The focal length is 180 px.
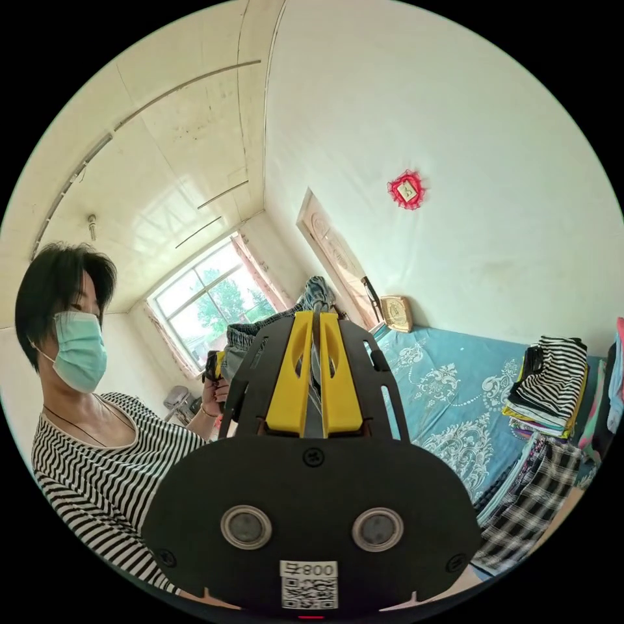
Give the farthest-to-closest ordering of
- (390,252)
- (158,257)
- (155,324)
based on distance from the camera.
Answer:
(155,324) > (158,257) > (390,252)

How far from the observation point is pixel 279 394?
0.224ft

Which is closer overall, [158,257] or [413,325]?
[413,325]

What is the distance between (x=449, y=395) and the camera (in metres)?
0.78

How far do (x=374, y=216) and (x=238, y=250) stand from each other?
329.9cm

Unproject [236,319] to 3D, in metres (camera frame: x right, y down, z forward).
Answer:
(-1.703, 0.045, 3.857)

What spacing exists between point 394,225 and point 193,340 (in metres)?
4.43

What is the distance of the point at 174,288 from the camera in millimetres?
3550

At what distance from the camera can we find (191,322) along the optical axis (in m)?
3.70

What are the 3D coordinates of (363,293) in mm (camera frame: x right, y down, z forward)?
(666, -318, 2370)

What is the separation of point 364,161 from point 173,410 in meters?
5.13

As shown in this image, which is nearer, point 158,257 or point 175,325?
point 158,257

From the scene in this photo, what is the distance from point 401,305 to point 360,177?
1.12 m

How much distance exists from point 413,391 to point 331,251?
2.08m

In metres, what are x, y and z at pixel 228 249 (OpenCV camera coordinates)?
(-1.942, -1.550, 3.749)

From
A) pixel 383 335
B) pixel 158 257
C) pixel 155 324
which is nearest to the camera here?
pixel 383 335

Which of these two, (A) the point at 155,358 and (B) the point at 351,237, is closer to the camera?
(B) the point at 351,237

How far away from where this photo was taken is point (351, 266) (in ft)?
7.28

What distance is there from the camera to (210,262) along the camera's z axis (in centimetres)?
371.1

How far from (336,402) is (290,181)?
8.435 feet

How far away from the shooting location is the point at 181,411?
10.577 ft

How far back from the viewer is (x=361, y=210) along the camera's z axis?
52.10 inches

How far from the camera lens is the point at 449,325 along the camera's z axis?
47.13 inches
